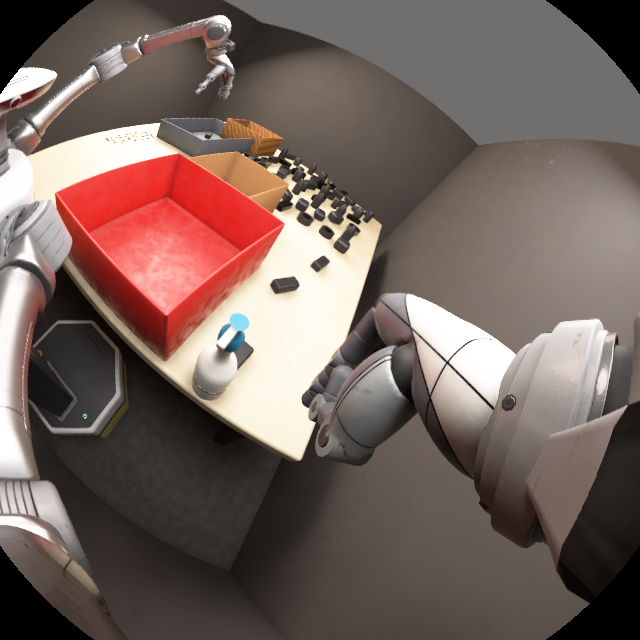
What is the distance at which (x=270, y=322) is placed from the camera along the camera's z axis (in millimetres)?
765

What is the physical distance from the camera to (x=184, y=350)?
54.8cm

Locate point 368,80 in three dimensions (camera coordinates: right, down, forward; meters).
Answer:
(0.539, -2.663, 1.612)

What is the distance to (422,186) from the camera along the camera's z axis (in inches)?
88.91

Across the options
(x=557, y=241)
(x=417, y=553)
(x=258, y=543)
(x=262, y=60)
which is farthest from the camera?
(x=262, y=60)

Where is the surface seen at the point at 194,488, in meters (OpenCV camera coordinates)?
(-0.625, 0.839, 0.847)

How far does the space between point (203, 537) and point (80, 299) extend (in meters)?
1.519

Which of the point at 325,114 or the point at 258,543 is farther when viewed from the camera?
the point at 325,114

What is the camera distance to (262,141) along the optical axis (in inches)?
55.45

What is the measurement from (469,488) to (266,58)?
3988 mm

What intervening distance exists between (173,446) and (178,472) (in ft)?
0.453

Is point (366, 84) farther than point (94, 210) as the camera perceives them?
Yes

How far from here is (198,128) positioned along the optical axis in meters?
1.268

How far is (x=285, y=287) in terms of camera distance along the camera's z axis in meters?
0.840

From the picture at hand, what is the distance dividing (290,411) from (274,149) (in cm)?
205.4

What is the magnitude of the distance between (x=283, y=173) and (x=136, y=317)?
1.469 meters

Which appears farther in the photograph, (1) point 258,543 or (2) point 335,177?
(2) point 335,177

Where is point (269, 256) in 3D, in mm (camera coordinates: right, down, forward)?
(-210, -265, 945)

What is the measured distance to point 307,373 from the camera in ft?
2.416

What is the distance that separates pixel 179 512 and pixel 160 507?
98mm

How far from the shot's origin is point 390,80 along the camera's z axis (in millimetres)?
1544

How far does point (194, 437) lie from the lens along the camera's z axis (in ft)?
3.295

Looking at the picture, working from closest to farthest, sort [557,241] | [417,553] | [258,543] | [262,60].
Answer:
[417,553]
[557,241]
[258,543]
[262,60]
